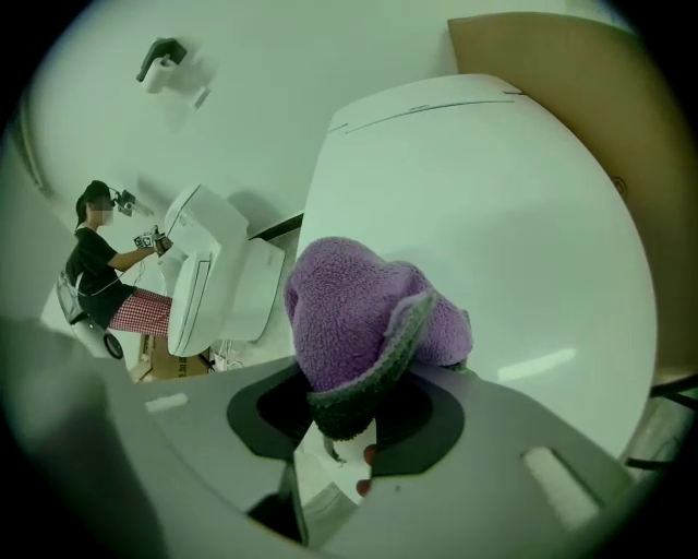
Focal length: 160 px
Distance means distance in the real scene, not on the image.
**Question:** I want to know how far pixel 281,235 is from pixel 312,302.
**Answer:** Just about 119.0 cm.

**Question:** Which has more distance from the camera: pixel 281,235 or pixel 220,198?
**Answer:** The more distant is pixel 281,235.

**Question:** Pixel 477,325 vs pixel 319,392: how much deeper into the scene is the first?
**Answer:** My estimate is 2.2 cm.

